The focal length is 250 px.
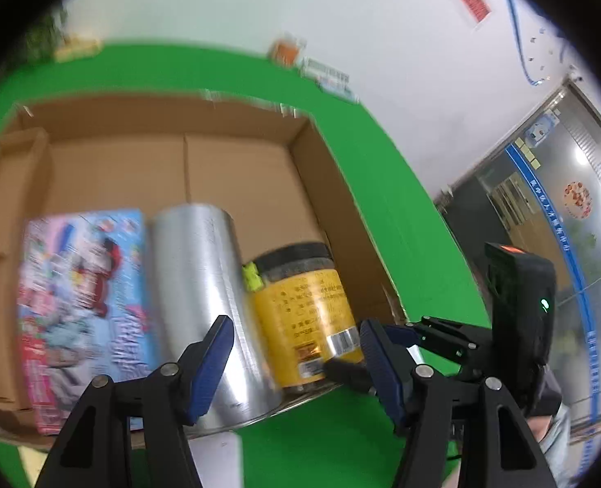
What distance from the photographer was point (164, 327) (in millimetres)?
155

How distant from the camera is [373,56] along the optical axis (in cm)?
77.4

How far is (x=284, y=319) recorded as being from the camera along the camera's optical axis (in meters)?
0.184

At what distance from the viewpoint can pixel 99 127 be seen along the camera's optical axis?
0.234m

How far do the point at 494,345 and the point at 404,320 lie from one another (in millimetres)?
125

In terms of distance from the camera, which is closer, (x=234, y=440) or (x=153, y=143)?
(x=234, y=440)

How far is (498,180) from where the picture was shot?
5.684 ft

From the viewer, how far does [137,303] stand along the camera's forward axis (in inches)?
6.59

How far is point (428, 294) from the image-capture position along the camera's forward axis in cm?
42.7

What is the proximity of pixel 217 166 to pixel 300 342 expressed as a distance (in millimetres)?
254

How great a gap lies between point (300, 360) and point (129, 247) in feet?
0.560

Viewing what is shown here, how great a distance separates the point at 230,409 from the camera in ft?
0.426

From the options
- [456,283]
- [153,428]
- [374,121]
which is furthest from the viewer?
[374,121]

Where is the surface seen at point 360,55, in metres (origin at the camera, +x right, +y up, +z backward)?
(0.236, 0.737, -0.761)

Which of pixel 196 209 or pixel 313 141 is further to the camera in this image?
pixel 313 141

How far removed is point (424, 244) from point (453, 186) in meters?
2.082

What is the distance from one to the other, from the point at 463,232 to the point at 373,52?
78.56 inches

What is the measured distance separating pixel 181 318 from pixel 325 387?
0.124 m

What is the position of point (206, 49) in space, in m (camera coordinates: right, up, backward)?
(-0.273, 0.582, -0.547)

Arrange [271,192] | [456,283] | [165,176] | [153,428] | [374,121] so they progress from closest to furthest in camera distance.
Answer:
1. [153,428]
2. [165,176]
3. [271,192]
4. [456,283]
5. [374,121]

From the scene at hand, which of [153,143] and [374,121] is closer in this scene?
[153,143]

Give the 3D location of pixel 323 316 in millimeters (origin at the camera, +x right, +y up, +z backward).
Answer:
(17, -56, -187)

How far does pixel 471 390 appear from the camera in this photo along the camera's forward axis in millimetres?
62
